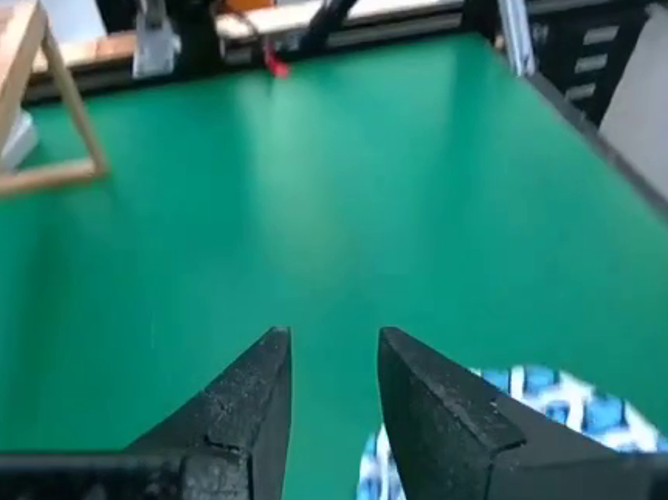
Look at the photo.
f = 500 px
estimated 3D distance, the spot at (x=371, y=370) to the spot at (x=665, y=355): 19.7 cm.
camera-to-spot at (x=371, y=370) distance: 34.8 cm.
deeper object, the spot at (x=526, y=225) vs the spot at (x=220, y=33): The spot at (x=220, y=33).
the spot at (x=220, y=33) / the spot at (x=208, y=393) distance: 65.0 cm.
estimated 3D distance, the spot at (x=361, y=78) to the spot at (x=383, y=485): 47.8 cm.
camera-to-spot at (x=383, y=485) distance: 29.0 cm.
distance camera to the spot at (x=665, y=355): 35.4 cm.
